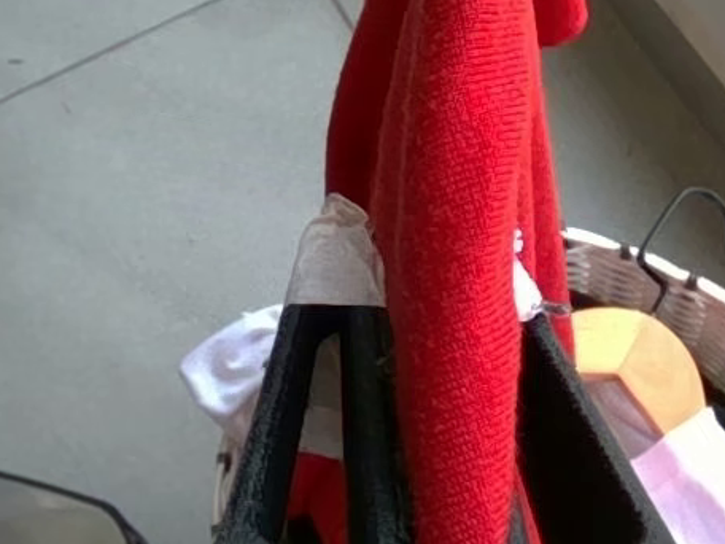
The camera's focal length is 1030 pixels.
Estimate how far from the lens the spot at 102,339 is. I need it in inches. 39.3 inches
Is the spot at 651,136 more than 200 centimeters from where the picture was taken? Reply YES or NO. NO
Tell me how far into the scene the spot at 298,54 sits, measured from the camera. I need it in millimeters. 1114 millimeters
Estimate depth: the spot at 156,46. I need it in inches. 44.9 inches
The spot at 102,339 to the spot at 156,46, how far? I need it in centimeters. 34.7 centimeters
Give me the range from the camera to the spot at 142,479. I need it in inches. 36.7 inches
